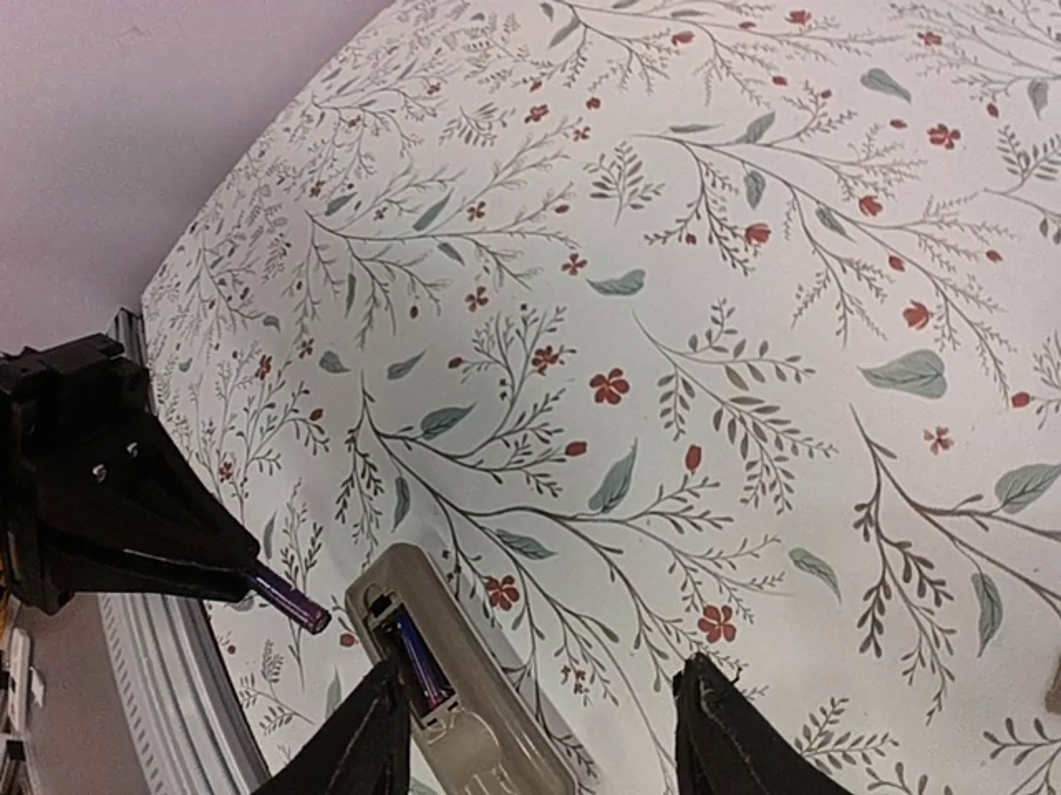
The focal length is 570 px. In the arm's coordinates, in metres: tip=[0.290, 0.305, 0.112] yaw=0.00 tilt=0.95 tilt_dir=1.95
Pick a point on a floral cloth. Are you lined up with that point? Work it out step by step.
Floral cloth: at (647, 307)
Where the gripper would land if it went straight down: (680, 651)
Offset right in the picture ≈ -0.001 m
Offset up in the picture ≈ 0.141 m
Picture right, in the arm's axes = (cos(yaw), sin(yaw)) = (cos(0.00), sin(0.00)) = (1.000, 0.000)
Picture up, in the arm's axes = (-sin(yaw), cos(yaw)) = (0.000, 1.000)
Move = offset right × picture right + offset up × picture up = -0.001 × (1.000, 0.000) + 0.141 × (0.000, 1.000) = (-0.001, 0.141) m
New position = tip + move = (0.290, 0.305) + (-0.001, 0.141) = (0.289, 0.446) m
Length of the move = √((-0.001)² + 0.141²) = 0.141 m
Lined up (within 0.02 m)? 0.141 ≥ 0.02, so no
